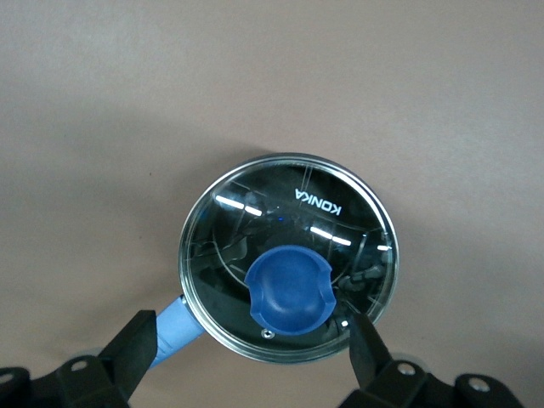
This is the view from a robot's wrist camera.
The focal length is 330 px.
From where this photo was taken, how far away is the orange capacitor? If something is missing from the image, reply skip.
skip
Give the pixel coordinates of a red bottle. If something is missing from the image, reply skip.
skip
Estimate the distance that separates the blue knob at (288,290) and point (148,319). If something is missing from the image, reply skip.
95 mm
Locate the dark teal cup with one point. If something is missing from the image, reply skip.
skip
